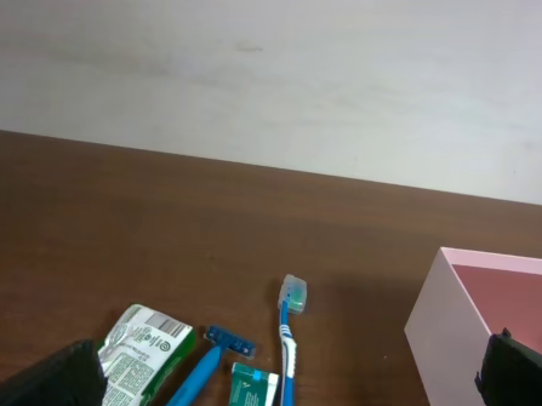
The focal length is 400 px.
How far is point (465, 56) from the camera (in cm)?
55.1
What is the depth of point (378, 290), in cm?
40.2
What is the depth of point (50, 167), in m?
0.509
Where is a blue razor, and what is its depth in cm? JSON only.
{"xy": [226, 341], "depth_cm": 29.9}
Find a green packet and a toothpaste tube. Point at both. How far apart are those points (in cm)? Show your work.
Green packet: at (147, 344), depth ≈ 25.7 cm
Toothpaste tube: at (255, 383), depth ≈ 27.1 cm
Difference in the image plane ≈ 7.6 cm
Depth difference = 27.1 − 25.7 = 1.4 cm
Total distance = √(difference in the image plane² + depth difference²) = √(7.6² + 1.4²) = 7.7 cm
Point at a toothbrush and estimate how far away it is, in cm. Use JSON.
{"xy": [292, 289], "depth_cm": 36.0}
